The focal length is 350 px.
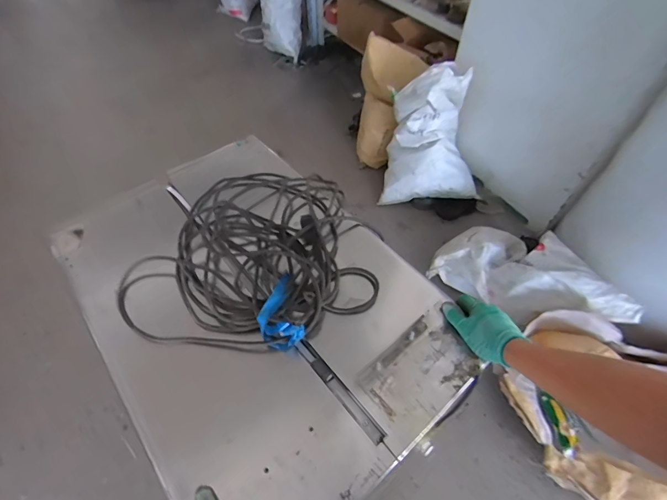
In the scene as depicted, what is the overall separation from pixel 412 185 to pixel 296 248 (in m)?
1.095

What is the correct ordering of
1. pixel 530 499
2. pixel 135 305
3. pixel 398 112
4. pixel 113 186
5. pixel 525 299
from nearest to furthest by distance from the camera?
pixel 135 305 → pixel 530 499 → pixel 525 299 → pixel 398 112 → pixel 113 186

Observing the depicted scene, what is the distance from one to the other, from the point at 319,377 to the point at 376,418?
4.13 inches

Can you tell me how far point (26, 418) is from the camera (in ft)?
3.901

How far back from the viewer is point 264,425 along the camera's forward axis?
1.753ft

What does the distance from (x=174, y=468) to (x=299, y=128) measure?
202.4 cm

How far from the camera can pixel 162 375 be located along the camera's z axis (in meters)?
0.570

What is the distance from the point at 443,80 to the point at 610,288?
943 mm

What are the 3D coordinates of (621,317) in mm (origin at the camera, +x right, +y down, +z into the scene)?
(889, 207, 1094)

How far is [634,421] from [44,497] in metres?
1.490

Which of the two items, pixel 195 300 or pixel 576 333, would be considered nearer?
pixel 195 300

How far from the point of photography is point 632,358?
109.7 centimetres

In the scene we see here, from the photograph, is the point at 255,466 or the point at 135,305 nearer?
the point at 255,466

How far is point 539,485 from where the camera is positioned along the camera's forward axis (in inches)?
42.06

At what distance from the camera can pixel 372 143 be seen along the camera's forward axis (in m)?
1.881

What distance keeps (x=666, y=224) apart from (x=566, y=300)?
356mm

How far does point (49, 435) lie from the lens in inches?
45.55

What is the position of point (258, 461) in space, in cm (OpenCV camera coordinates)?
(-10.7, 30.1, 50.4)

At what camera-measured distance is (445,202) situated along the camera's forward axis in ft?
5.579

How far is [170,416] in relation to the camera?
0.533 meters

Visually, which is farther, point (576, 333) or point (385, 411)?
point (576, 333)

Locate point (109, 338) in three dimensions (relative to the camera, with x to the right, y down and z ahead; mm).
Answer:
(-381, 150, 601)

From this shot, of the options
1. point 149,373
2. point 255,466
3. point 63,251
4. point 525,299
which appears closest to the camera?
point 255,466
